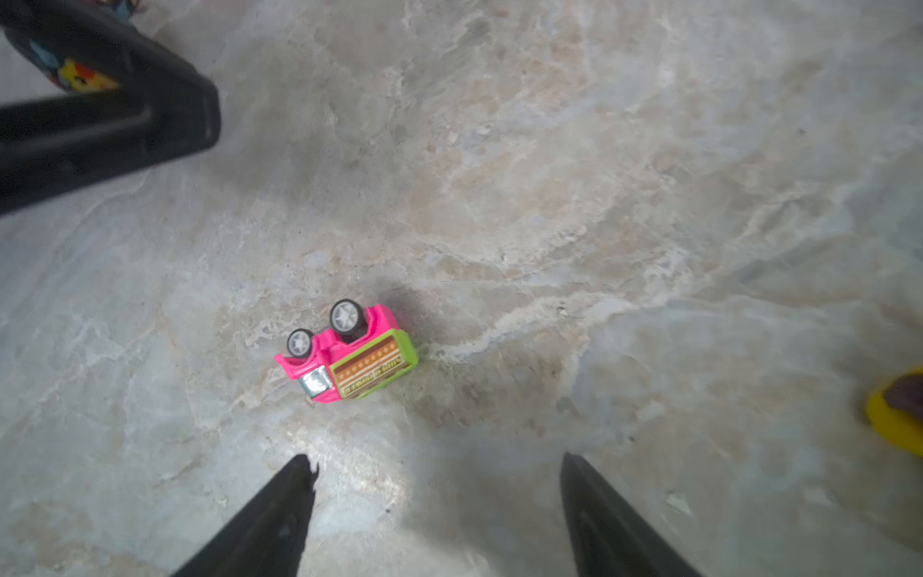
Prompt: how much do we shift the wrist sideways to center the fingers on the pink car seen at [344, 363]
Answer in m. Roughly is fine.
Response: 0.03 m left.

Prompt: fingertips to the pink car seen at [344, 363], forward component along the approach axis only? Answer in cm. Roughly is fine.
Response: 4 cm.

